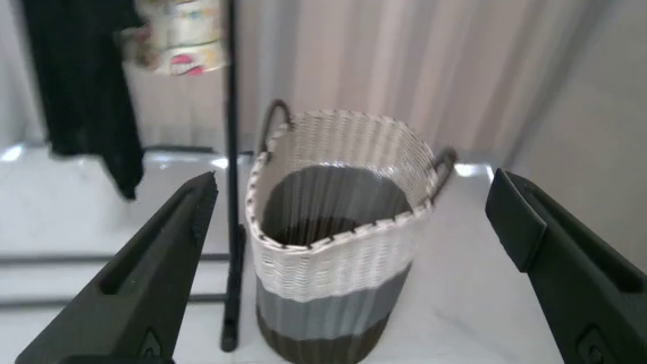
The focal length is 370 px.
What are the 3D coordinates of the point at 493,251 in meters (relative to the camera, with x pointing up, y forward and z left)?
(-0.232, 1.213, -0.568)

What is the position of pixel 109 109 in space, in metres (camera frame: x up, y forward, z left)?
(0.123, 0.622, 0.361)

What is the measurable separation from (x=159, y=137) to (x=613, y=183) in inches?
60.30

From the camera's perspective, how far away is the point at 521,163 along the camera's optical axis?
1334 mm

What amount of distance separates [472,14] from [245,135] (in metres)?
0.94

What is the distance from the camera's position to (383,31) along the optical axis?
4.275ft

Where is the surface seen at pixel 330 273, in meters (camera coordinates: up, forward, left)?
(-0.136, 0.541, -0.011)

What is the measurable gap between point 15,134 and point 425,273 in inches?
59.59

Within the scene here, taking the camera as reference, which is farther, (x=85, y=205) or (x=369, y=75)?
(x=369, y=75)

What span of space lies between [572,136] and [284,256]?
1085 mm

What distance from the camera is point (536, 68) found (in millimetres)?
1464

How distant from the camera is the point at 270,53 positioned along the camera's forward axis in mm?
1294

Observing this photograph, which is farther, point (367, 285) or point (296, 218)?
point (296, 218)

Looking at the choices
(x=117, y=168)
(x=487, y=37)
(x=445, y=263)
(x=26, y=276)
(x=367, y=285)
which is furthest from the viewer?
(x=487, y=37)

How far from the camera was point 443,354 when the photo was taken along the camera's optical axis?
0.85 metres

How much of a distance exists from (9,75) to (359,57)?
1.23 meters

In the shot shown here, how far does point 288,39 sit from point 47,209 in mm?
932

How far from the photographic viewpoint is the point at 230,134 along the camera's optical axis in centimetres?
73.7

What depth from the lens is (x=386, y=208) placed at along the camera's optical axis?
0.94m

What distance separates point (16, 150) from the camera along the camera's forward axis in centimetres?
131.6

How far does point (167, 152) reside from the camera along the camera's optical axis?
1442mm

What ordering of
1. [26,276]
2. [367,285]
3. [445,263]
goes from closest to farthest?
[367,285] < [26,276] < [445,263]

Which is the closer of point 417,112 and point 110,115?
point 110,115
